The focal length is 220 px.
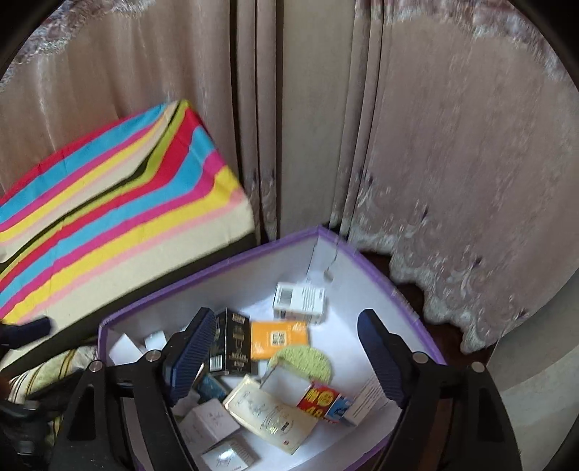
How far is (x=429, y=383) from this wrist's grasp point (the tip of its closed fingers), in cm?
8.9

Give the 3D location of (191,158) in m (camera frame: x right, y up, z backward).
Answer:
(-0.174, 0.172, -0.366)

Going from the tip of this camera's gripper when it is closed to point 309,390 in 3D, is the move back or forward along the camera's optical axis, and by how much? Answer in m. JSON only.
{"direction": "forward", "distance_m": 0.071}

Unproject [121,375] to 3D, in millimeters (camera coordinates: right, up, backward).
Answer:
(-61, -47, -57)

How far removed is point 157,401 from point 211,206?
32.4cm

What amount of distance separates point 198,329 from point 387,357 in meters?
0.08

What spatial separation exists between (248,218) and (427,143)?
64.7 centimetres

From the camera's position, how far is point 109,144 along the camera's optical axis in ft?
1.49

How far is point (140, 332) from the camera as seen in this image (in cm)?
22.2

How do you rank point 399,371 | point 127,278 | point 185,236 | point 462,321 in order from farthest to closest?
1. point 462,321
2. point 185,236
3. point 127,278
4. point 399,371

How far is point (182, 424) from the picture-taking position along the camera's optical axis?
161 millimetres

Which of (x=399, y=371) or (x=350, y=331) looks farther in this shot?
(x=350, y=331)

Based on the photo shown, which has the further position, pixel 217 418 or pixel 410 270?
pixel 410 270

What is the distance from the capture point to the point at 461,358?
2.124 feet

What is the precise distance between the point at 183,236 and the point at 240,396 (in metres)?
0.22

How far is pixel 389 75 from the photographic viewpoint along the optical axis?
1.653 feet

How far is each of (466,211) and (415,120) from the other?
0.34 meters

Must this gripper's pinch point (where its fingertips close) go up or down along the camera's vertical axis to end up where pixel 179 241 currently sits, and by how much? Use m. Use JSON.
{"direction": "up", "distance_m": 0.050}

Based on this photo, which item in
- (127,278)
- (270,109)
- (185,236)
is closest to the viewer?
(127,278)

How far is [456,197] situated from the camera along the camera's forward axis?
53.7 cm

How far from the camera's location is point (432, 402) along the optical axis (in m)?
0.05

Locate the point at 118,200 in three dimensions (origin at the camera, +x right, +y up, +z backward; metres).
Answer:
(-0.352, 0.108, -0.369)

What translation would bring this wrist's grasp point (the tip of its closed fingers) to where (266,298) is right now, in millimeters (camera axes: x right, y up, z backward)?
(-29, -36, -206)

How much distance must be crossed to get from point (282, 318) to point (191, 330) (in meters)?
0.23

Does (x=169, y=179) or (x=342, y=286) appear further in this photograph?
(x=169, y=179)

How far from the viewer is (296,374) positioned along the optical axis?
0.661 feet

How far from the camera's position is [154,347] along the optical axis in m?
0.23
